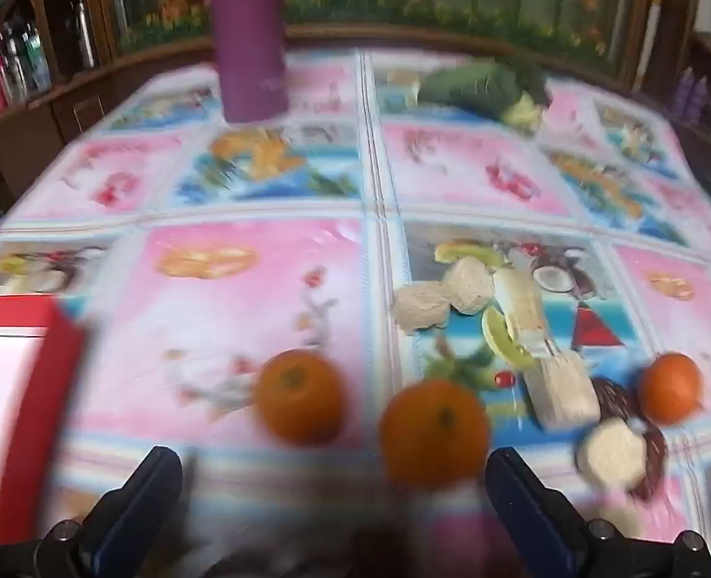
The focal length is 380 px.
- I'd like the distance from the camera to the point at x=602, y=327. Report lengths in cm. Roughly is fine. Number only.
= 16
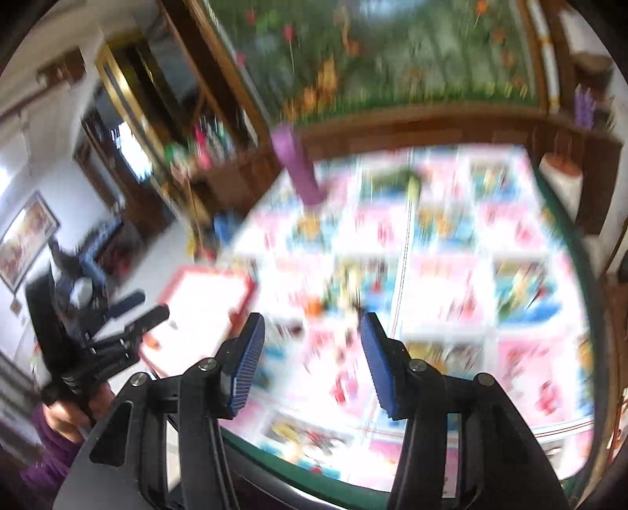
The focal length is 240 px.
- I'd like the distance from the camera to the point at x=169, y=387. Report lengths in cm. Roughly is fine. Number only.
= 7
